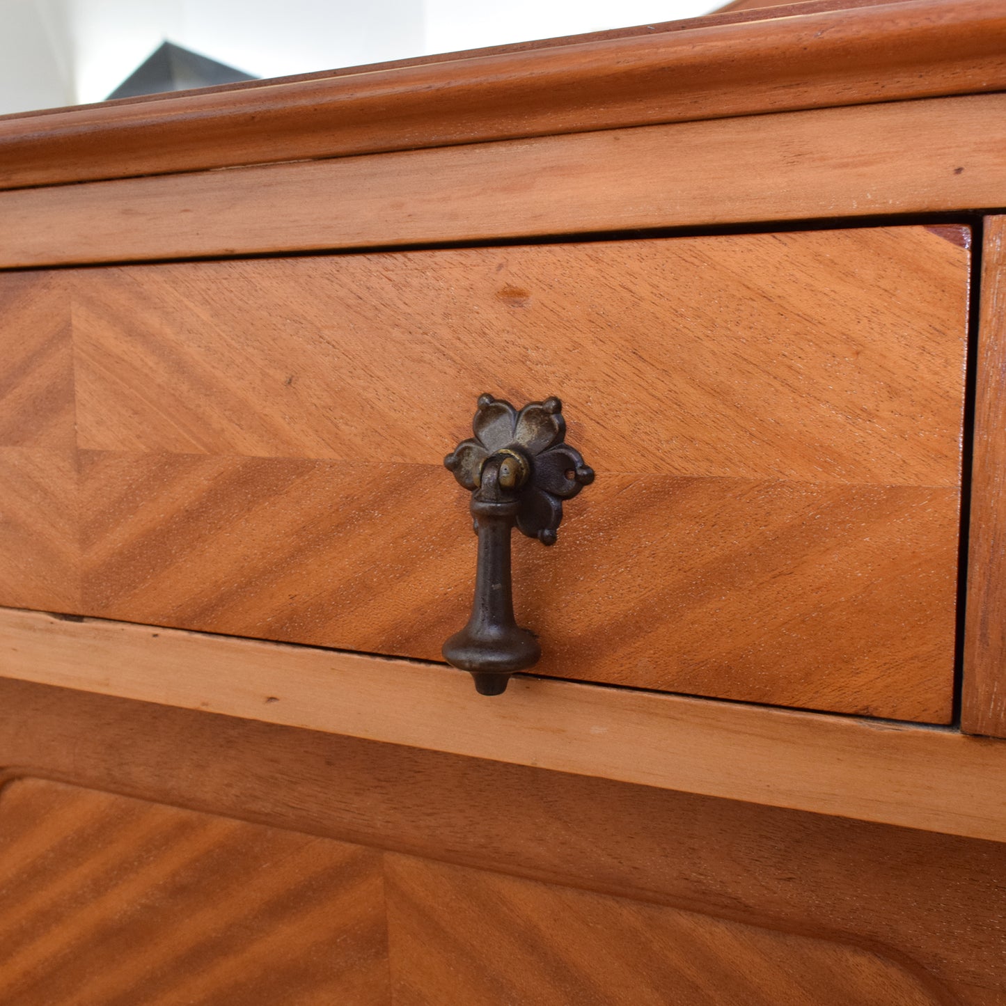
the surface at (543, 624) distance from lens:
27 centimetres
the surface at (732, 559) distance from lens:
25 centimetres
the metal drop pull handle located at (501, 501) camera range:
25 centimetres
3D distance between the metal drop pull handle located at (501, 501) and the surface at (398, 95):
10 centimetres
the surface at (398, 95) depth:
26 centimetres
